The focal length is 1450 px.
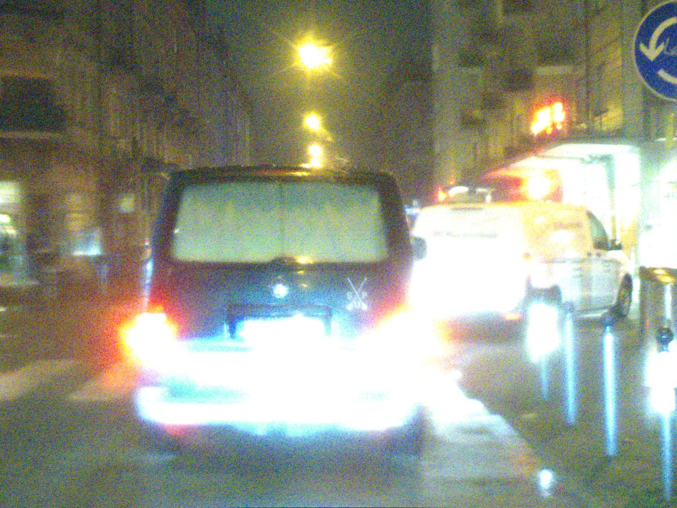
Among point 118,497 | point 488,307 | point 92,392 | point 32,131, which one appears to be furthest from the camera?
point 32,131

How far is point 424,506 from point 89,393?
5920 mm

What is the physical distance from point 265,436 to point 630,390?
218 cm

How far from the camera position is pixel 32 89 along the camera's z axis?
42458 mm

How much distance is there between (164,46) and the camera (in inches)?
2844

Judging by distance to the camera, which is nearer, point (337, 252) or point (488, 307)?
point (337, 252)

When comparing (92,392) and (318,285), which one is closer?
(318,285)

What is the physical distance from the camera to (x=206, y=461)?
8.78 m

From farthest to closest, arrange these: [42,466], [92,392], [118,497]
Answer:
[92,392]
[42,466]
[118,497]

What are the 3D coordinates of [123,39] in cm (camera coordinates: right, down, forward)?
(-860, -853, 5789)

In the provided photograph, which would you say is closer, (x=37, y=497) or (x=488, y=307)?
(x=37, y=497)

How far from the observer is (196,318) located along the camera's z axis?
8739 millimetres

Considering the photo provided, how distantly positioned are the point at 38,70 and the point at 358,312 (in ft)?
116

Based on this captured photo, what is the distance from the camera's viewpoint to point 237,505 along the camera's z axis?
27.3 feet

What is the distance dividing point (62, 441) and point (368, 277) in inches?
125

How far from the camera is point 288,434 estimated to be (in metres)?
8.63

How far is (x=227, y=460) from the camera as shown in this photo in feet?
28.5

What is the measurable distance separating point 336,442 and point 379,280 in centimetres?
100

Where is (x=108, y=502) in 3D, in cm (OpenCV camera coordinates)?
(-132, 142, 832)

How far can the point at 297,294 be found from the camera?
28.6 ft

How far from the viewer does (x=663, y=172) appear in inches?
1443

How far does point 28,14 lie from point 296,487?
35404 mm

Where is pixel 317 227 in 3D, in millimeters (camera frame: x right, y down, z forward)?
(-132, -162, 8861)
